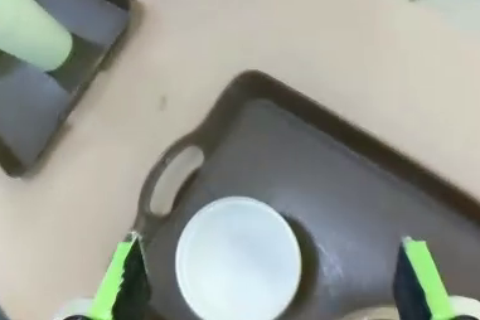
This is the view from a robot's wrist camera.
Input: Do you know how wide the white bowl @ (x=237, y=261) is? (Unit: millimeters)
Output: My estimate is 115 millimeters.
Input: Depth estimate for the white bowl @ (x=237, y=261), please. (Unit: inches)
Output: Roughly 17 inches.
